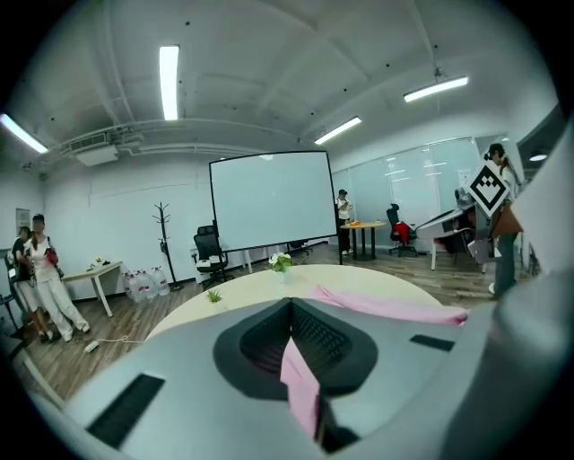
Does pixel (352,216) lie beyond 5m of the camera? True or false? False.
Give a pixel on the projection screen, and its distance along the optical axis in meters. It may not be in the frame, in which case answer None. (268,199), 1.24m
